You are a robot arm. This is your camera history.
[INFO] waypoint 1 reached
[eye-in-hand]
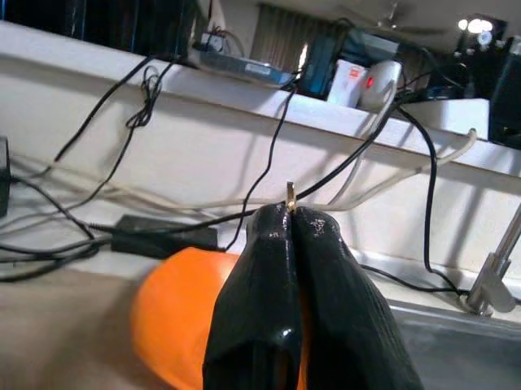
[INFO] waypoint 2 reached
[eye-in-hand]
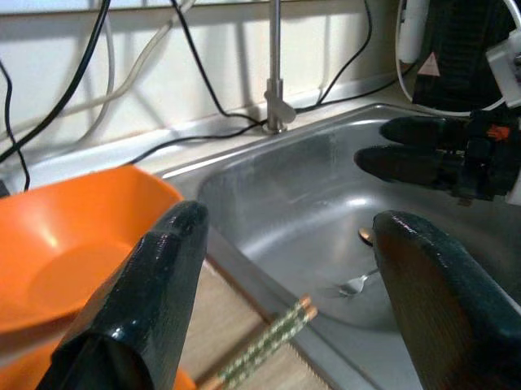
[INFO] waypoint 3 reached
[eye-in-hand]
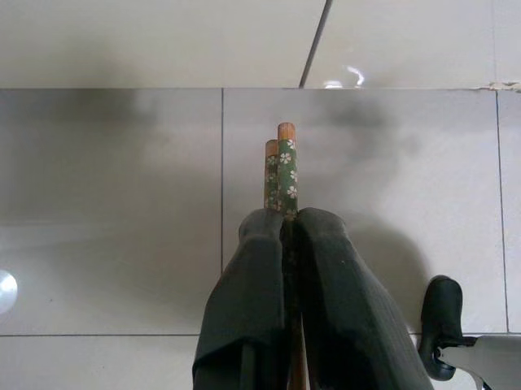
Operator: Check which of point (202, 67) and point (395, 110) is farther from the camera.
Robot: Point (395, 110).
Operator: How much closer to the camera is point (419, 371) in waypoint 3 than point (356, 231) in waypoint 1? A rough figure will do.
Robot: 459 mm.
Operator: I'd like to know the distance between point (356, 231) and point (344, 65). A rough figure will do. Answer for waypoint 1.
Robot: 252 mm.
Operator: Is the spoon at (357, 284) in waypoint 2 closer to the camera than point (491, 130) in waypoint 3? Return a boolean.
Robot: True
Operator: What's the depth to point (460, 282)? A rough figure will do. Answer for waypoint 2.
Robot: 64 mm.
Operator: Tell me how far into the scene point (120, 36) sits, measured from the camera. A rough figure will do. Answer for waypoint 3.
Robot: 446 mm.
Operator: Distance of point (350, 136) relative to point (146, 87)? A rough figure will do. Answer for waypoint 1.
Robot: 272 mm.
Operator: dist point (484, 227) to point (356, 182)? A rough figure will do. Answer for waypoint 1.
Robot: 233 mm.
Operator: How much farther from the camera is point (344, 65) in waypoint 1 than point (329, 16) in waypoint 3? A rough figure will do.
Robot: 88 mm.
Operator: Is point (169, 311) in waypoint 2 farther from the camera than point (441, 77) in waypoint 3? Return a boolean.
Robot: False
